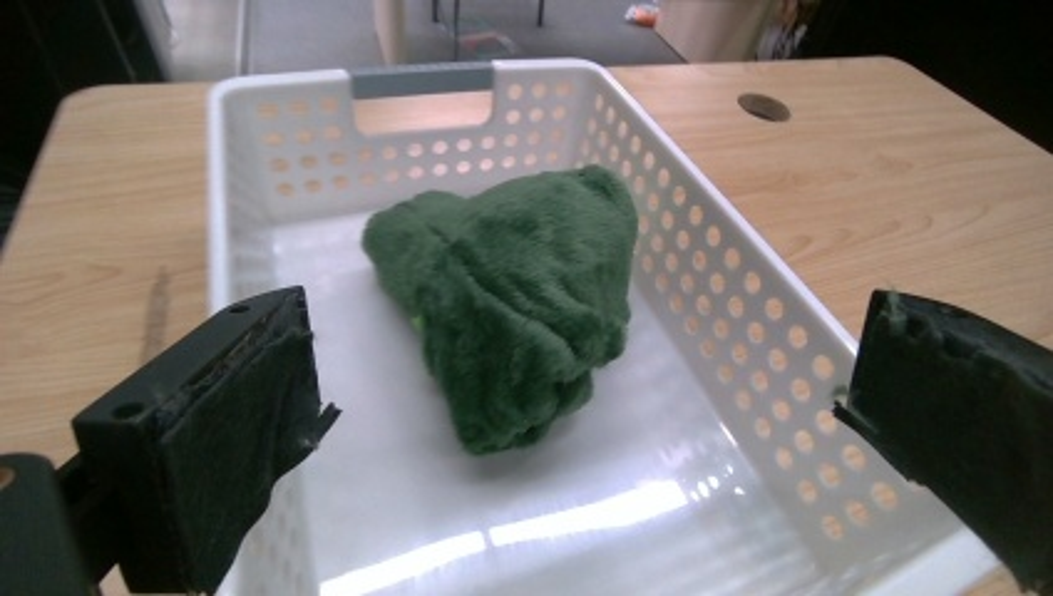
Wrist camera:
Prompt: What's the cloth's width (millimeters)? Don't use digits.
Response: one hundred seven millimetres

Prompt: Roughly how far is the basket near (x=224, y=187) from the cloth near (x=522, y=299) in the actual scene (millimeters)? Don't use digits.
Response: one hundred twenty-four millimetres

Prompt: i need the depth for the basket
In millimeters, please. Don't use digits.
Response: two hundred seven millimetres

